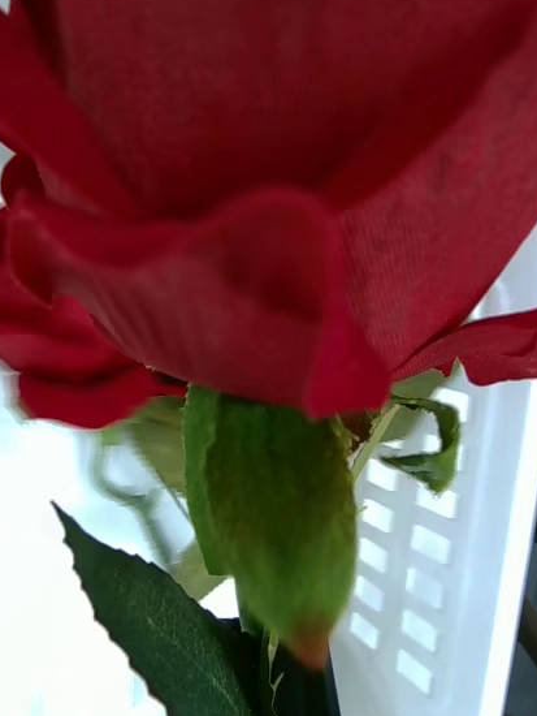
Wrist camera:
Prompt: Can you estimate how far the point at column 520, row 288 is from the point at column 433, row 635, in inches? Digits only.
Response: 6.9

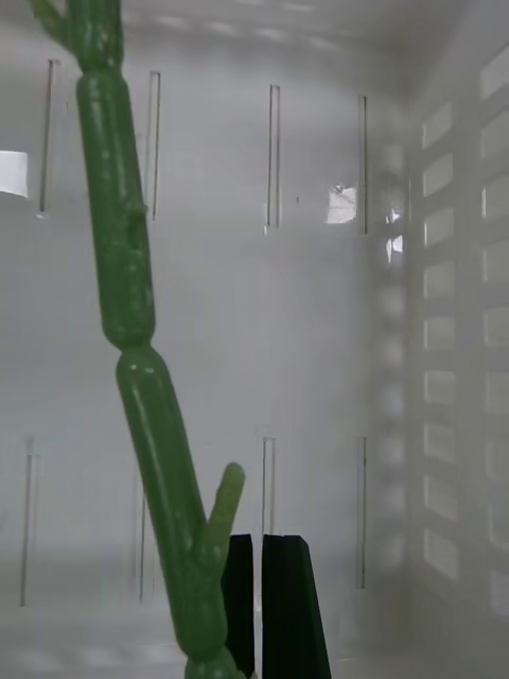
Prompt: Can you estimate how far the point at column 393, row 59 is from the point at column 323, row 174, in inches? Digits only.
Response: 2.8

